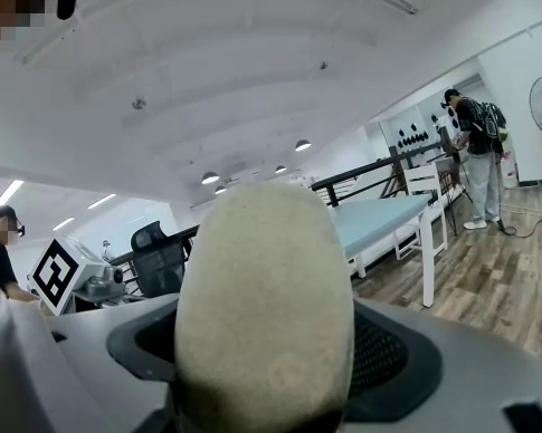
### Quick one: depth of the surface at column 334, row 214, in cm? Leave out the unit.
116.8

### Straight-line distance, the surface at column 186, row 132 to the surface at column 260, row 240, in cm? Leave out the unit.
461.9

### closer one? the surface at column 308, row 348 / the surface at column 157, row 292
surface at column 308, row 348

### Does the surface at column 260, row 240 appear closer to the camera than the surface at column 358, row 284 in this picture? Yes or no?
Yes.

### Straight-line distance, the surface at column 157, row 292 to the surface at column 334, row 214, in cm? Leave out the unit.
141.7

### what depth is the surface at column 320, row 309 at
Report lengths in cm. Leave out the unit.
7.6

### need distance the surface at column 358, row 284 to the surface at column 320, row 309
Report lengths in cm. Leave out the unit.
168.2

### Find the depth of the surface at column 186, row 132. Report lengths in cm. Leave out the unit.
363.7

